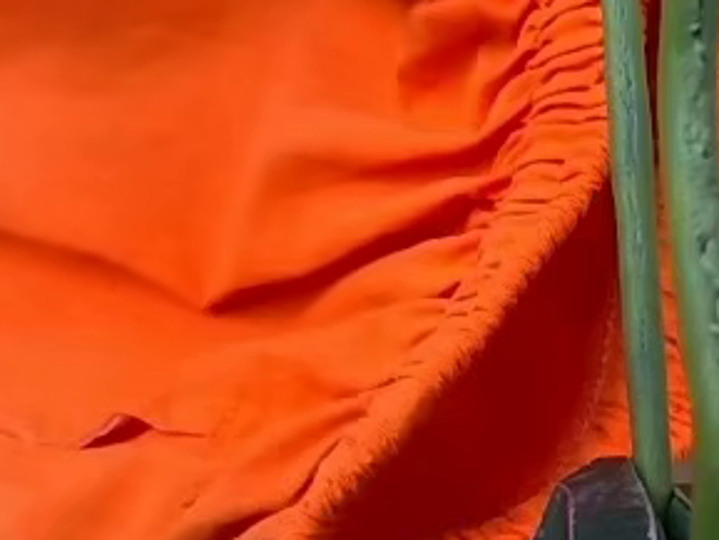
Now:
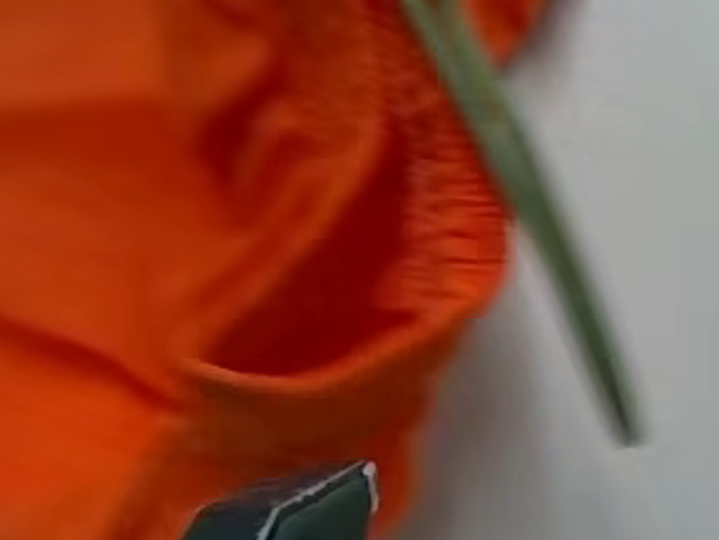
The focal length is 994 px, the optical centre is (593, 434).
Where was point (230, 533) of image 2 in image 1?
on the gripper
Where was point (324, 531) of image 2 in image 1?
on the gripper
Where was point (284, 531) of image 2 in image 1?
on the gripper
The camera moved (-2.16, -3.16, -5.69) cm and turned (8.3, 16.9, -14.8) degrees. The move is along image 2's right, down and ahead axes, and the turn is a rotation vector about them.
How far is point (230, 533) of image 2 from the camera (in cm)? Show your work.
Match in image 1: it moves with the camera, so can't triangulate
Depth by eye ~ 7.3 cm
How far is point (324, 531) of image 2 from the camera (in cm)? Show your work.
Match in image 1: it moves with the camera, so can't triangulate
Depth by eye ~ 8.4 cm
